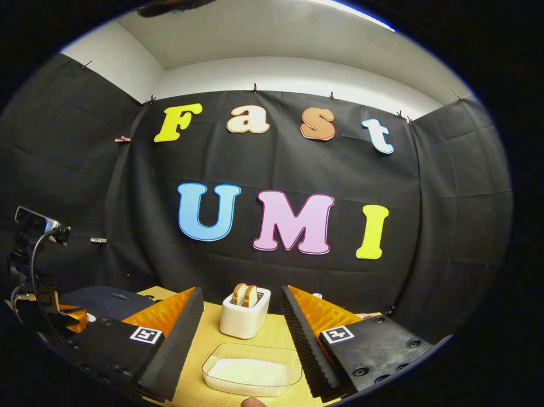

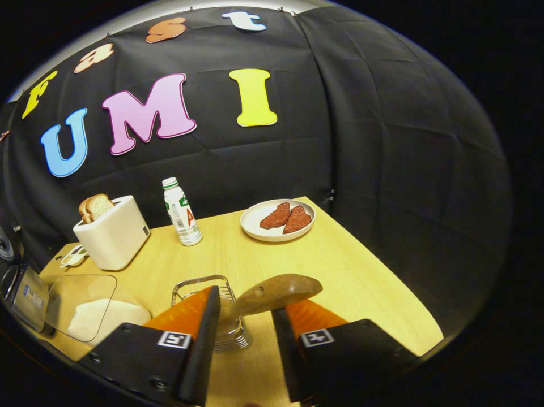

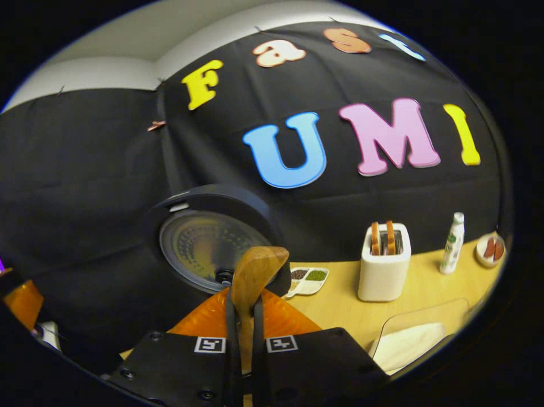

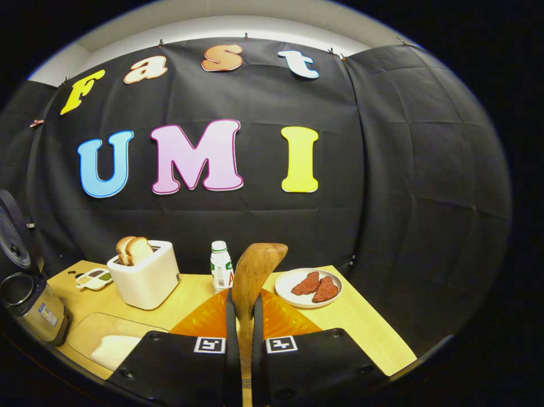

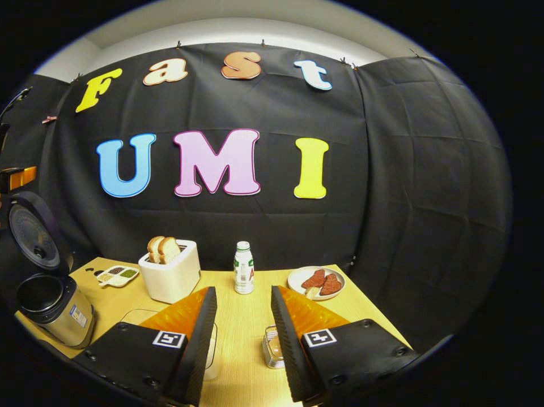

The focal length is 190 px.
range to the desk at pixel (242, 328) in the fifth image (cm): 36.4
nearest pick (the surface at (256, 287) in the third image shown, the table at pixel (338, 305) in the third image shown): surface at (256, 287) in the third image shown
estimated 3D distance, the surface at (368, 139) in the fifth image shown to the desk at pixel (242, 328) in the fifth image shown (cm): 114.3
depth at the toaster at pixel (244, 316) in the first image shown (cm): 44.9
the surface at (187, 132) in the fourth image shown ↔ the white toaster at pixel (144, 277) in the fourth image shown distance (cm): 60.4
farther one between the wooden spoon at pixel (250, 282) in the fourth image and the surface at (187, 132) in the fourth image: surface at (187, 132) in the fourth image
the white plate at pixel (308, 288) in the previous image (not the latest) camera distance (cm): 48.8
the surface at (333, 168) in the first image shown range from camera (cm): 90.4
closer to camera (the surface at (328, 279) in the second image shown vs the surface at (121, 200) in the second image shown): surface at (328, 279) in the second image shown
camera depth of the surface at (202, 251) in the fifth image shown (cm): 73.7
